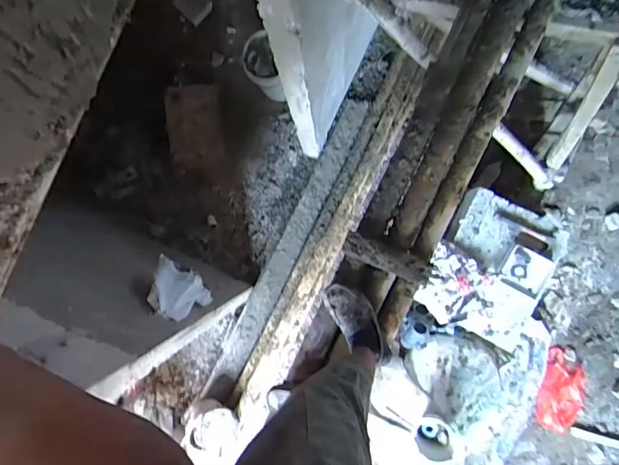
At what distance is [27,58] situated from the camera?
1.199ft

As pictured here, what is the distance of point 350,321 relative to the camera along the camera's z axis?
1172 millimetres

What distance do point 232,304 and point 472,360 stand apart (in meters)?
1.498

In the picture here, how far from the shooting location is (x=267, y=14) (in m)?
1.059

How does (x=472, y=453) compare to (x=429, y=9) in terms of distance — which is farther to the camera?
(x=472, y=453)

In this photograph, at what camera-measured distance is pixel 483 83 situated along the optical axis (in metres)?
1.181

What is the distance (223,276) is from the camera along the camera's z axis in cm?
267.2

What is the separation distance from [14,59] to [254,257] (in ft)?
7.875

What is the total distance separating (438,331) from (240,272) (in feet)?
4.166

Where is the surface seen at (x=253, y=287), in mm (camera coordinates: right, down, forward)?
(-350, 339, 2642)

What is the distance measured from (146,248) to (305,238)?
1015 mm

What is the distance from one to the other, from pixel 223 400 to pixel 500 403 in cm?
166.9

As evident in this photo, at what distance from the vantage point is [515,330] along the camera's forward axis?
2.016 metres

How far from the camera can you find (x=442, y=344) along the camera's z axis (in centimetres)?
254.0

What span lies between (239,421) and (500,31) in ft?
7.582

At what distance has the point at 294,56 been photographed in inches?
48.98

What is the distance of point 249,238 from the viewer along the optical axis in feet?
9.090

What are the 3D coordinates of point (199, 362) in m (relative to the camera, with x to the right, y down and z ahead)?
(-0.699, 0.825, 2.699)

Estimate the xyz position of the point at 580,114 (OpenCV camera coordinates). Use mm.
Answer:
(1001, -437, 1572)

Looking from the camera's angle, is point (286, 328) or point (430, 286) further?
point (286, 328)

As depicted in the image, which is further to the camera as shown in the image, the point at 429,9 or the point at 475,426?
the point at 475,426

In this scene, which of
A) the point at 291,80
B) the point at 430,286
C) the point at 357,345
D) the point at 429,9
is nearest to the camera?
the point at 357,345

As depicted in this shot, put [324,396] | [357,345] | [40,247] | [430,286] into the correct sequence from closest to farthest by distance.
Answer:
1. [324,396]
2. [357,345]
3. [430,286]
4. [40,247]
